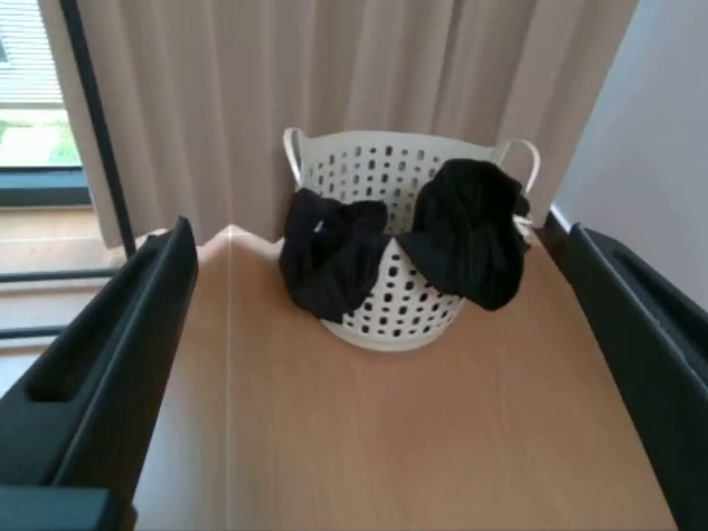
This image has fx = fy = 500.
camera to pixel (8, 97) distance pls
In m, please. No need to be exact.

Roughly 1.16m from the viewpoint.

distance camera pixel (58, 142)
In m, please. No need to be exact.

Maybe 1.26m.

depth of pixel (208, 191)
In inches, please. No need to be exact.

About 44in from the camera.

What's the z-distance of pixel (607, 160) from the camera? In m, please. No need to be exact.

1.13m, roughly.

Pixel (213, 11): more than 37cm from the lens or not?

yes

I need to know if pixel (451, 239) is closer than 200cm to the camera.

yes

